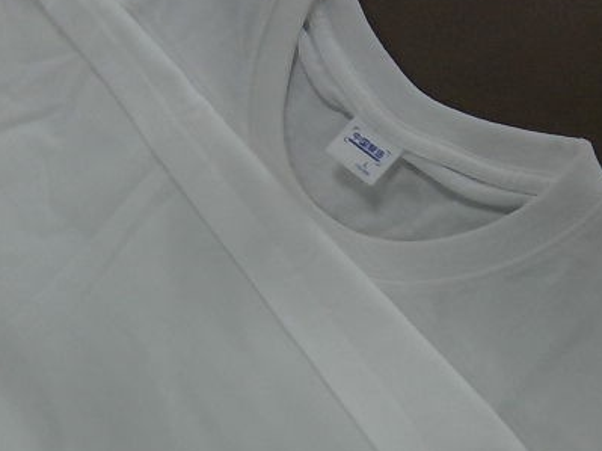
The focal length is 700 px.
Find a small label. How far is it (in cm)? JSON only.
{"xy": [359, 148], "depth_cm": 32.7}
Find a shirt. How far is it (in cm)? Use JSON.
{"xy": [269, 395], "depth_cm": 32.2}
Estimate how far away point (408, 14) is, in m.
0.331
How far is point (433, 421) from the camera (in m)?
0.297
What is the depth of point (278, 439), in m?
0.319
